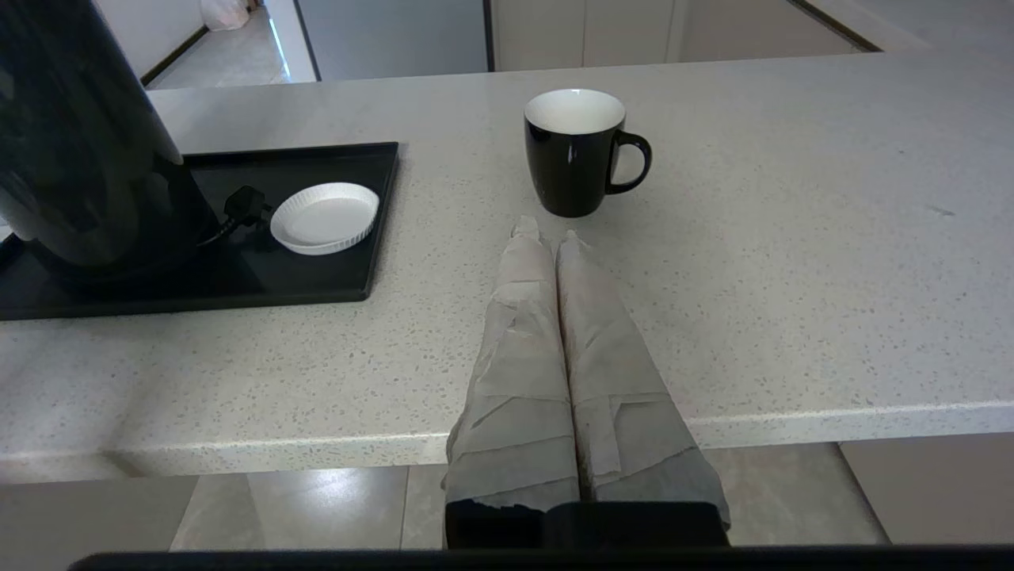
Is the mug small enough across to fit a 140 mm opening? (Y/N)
Y
